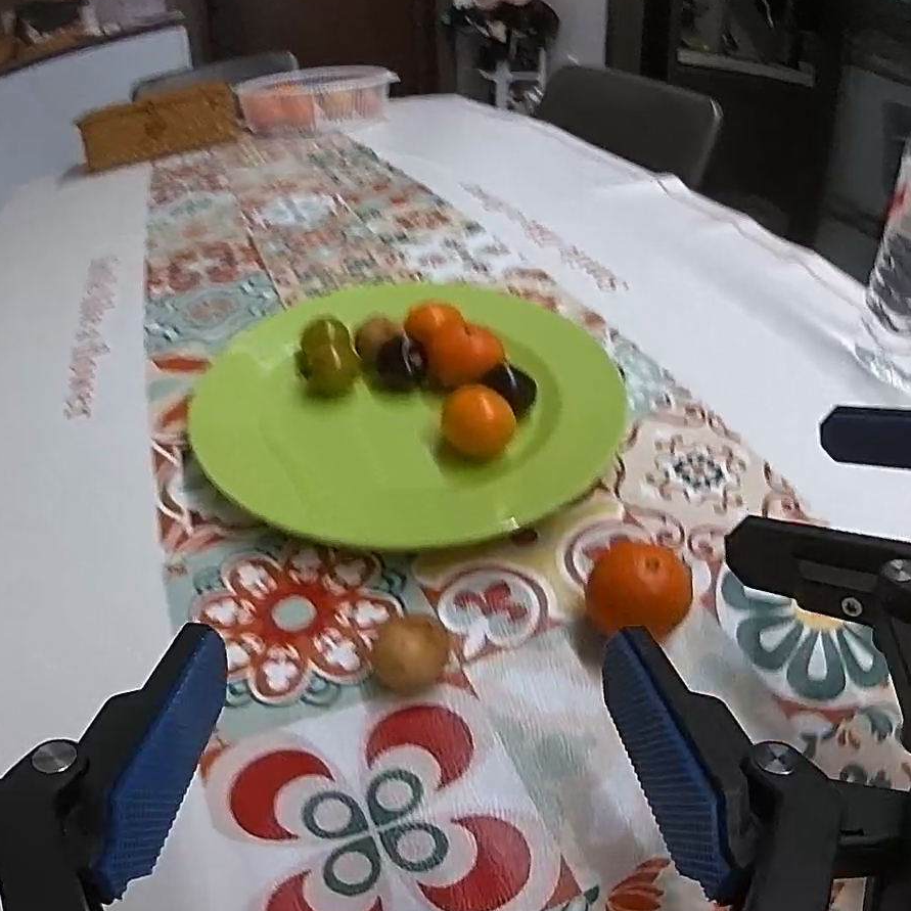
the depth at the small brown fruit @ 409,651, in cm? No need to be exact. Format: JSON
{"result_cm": 20}

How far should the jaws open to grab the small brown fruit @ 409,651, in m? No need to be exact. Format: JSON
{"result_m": 0.03}

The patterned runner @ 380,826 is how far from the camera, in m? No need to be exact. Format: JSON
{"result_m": 0.17}

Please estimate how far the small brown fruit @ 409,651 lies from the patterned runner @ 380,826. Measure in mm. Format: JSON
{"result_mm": 58}

